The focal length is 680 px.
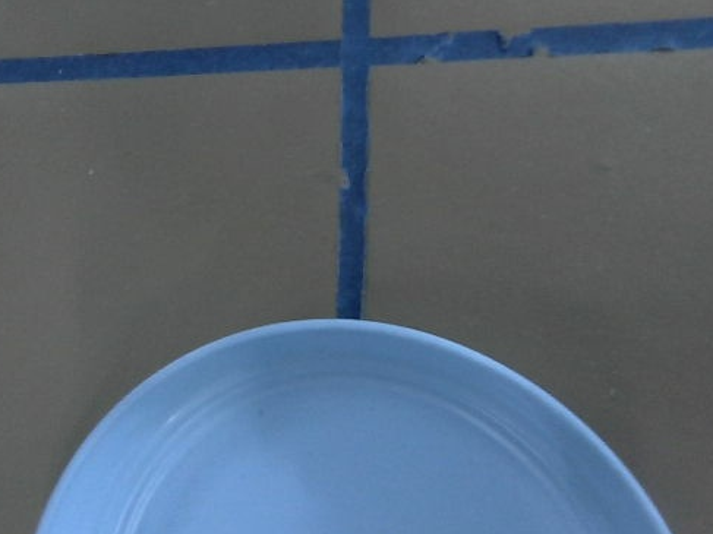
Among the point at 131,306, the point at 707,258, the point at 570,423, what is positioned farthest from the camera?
the point at 131,306

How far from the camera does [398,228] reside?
8.85 inches

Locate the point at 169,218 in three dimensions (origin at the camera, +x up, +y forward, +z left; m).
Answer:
(0.017, 0.240, 0.067)

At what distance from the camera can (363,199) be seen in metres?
0.228

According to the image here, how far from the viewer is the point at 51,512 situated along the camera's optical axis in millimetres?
212

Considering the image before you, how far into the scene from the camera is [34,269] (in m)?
0.249

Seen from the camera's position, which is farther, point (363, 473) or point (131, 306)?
point (131, 306)

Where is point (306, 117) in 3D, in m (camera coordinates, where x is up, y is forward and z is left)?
(0.052, 0.232, 0.017)

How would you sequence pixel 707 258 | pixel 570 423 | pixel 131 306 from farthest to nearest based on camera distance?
pixel 131 306, pixel 707 258, pixel 570 423

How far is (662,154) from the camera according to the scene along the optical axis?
211 mm

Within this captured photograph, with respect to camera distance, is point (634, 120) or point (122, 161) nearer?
point (634, 120)

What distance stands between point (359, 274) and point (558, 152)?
75mm

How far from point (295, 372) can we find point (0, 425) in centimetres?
12.0

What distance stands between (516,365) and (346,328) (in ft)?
0.187

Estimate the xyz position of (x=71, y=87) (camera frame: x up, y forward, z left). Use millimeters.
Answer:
(68, 249, 108)

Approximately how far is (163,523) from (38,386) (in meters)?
0.069

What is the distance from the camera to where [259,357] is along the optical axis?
0.209 m

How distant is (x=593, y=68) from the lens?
0.216 m

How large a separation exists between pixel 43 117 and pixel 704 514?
0.260m

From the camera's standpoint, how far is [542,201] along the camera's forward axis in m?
0.217

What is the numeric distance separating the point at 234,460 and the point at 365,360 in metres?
0.059

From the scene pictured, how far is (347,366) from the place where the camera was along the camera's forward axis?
0.691 feet
